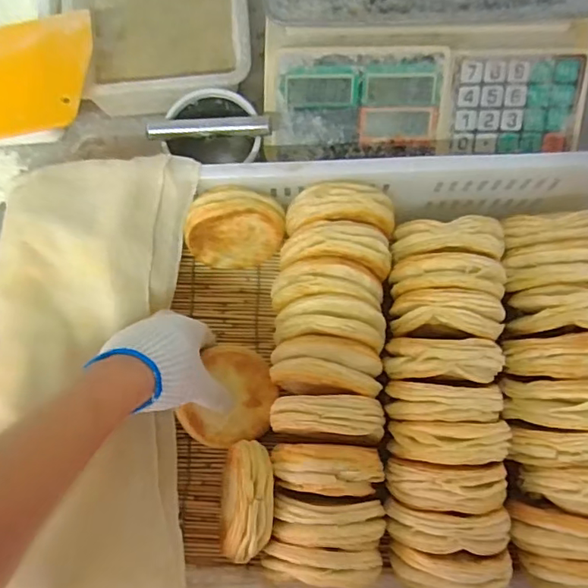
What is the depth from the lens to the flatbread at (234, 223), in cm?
55.5
